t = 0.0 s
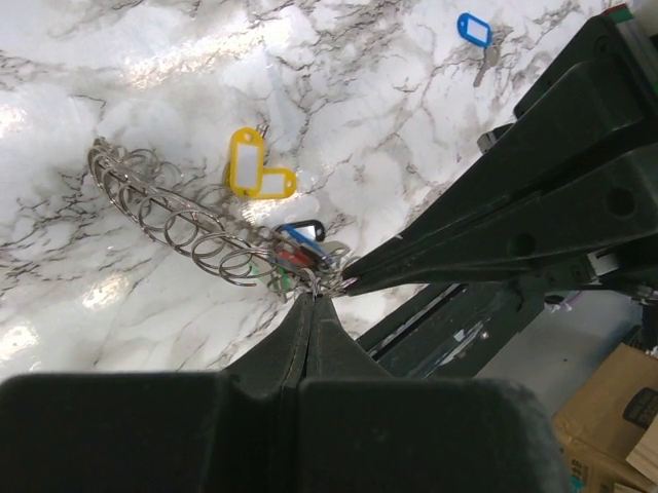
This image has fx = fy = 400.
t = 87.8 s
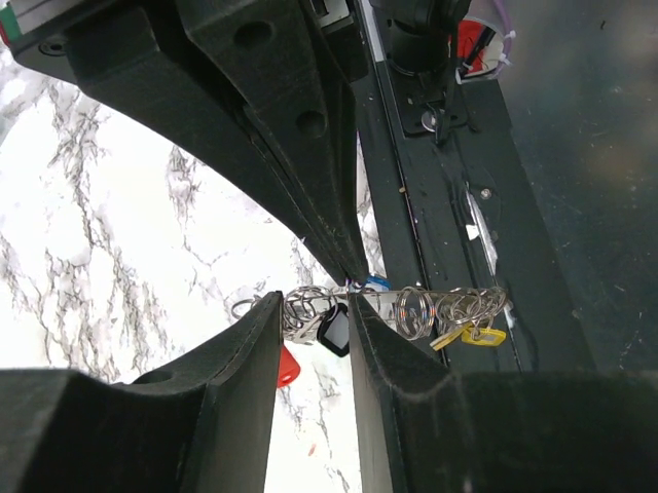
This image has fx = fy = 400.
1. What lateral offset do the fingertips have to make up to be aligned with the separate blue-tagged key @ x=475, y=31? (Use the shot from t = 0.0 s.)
Looks like 14.6 centimeters to the right.
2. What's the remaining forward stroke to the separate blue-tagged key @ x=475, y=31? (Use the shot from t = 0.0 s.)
33.2 centimeters forward.
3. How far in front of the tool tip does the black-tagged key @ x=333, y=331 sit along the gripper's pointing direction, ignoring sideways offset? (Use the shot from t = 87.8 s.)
Approx. 1.1 centimeters.
